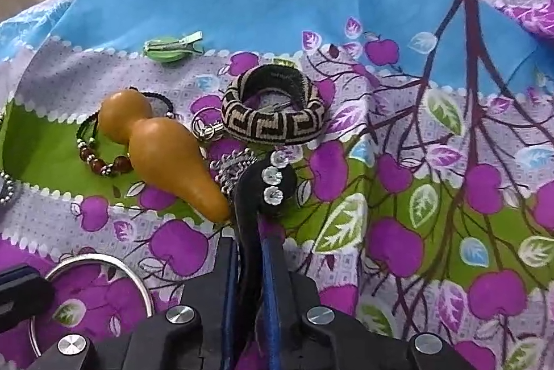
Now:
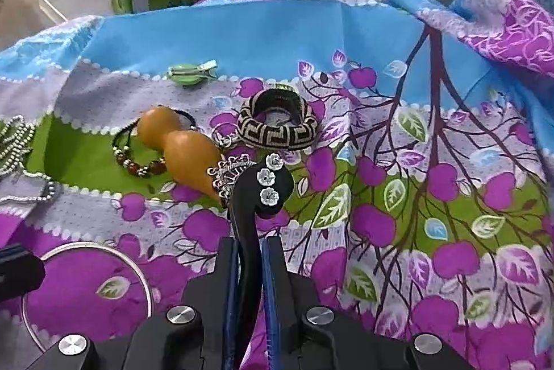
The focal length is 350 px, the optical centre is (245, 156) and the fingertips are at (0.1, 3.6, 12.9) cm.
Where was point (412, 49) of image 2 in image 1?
[443, 18]
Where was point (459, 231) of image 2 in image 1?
[504, 257]
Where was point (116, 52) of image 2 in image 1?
[91, 27]
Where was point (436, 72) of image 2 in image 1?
[472, 47]
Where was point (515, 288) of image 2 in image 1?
out of view
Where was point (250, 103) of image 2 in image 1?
[238, 83]
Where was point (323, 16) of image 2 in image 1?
out of view
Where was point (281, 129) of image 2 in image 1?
[276, 117]
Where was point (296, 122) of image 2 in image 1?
[297, 107]
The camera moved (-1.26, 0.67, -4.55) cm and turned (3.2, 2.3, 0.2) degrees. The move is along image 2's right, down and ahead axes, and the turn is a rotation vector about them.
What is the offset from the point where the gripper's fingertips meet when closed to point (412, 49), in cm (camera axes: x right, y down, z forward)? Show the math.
In image 1: (443, 18)
Lens distortion: too large to triangulate
Depth by eye: about 21.3 cm
Right of the camera: about 11.5 cm
Down from the camera: about -7.4 cm
From the fingertips = (right, down, depth) - fingertips = (11.5, -7.4, 21.3) - (0.1, 3.6, 12.9) = (11.4, -11.0, 8.4) cm
Is that point where the fingertips would close? no
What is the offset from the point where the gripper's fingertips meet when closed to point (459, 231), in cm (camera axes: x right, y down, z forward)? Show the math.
In image 1: (504, 257)
Lens distortion: too large to triangulate
Depth by eye: about 15.4 cm
Right of the camera: about 11.2 cm
Down from the camera: about 3.9 cm
From the fingertips = (right, down, depth) - fingertips = (11.2, 3.9, 15.4) - (0.1, 3.6, 12.9) = (11.1, 0.3, 2.5) cm
Is that point where the fingertips would close? no
